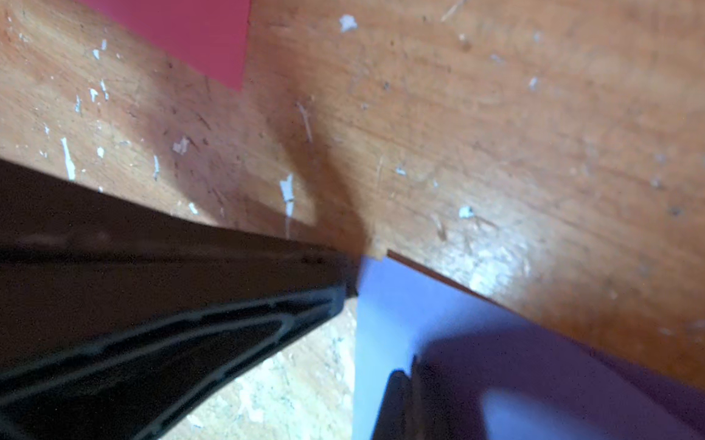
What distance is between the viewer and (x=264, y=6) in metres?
0.105

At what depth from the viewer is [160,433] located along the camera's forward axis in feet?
0.349

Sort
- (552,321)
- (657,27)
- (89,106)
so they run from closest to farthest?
1. (657,27)
2. (552,321)
3. (89,106)

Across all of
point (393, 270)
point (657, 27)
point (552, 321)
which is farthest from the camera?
point (393, 270)

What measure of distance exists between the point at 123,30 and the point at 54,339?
0.122 m

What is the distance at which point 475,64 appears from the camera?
2.85 inches

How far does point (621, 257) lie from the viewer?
0.065 metres

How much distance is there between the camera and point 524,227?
0.245ft

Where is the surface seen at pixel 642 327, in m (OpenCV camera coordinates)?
(0.049, 0.017, 0.066)

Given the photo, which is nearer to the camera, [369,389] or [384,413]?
[384,413]

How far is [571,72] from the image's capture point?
0.203ft

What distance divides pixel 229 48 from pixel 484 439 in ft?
0.372

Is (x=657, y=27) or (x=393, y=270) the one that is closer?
(x=657, y=27)

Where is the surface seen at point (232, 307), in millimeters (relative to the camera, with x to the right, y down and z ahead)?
(-22, 15, 85)

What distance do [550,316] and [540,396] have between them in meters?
0.016

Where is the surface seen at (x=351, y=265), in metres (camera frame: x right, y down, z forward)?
(0.001, 0.010, 0.108)

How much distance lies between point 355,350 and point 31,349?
0.067 meters

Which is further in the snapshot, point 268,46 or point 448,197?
point 268,46

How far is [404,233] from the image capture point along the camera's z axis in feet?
0.309

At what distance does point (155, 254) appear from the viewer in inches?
3.38

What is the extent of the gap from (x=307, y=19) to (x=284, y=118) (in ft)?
0.082

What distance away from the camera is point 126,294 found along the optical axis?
0.259ft
